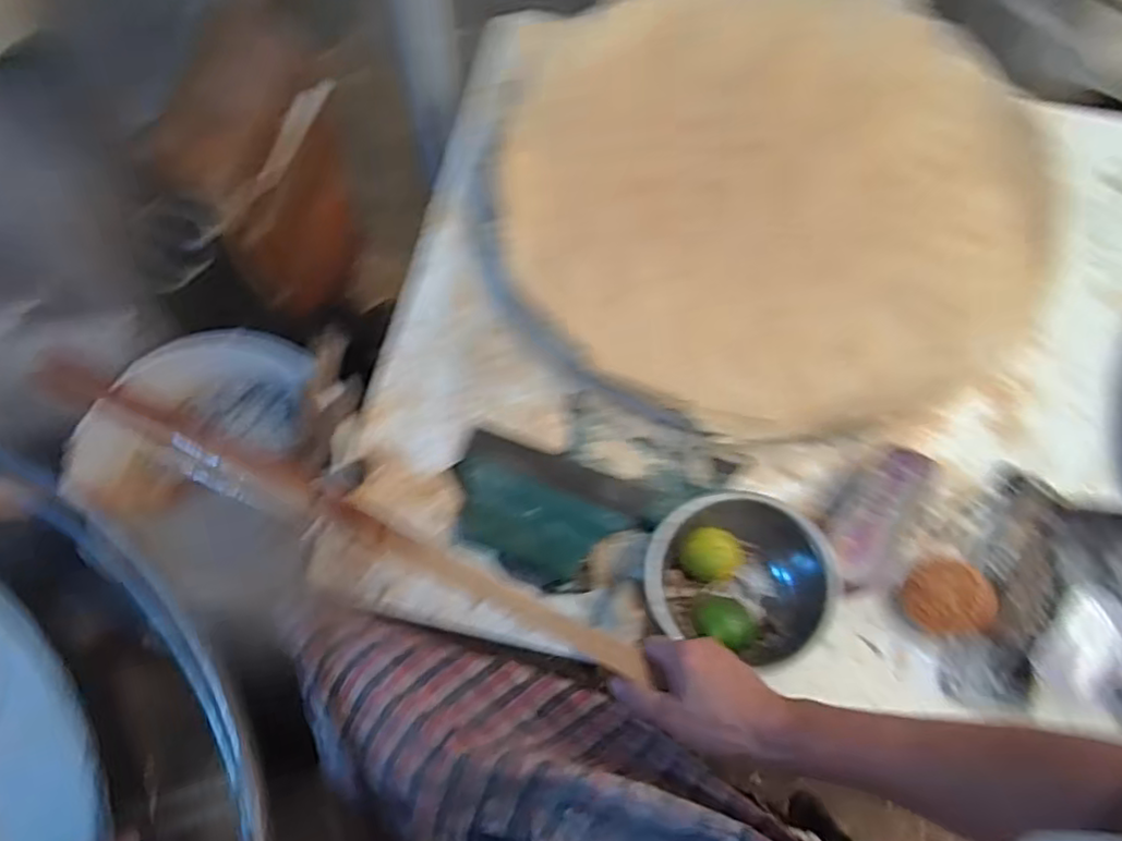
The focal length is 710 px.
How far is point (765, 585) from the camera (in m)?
0.637
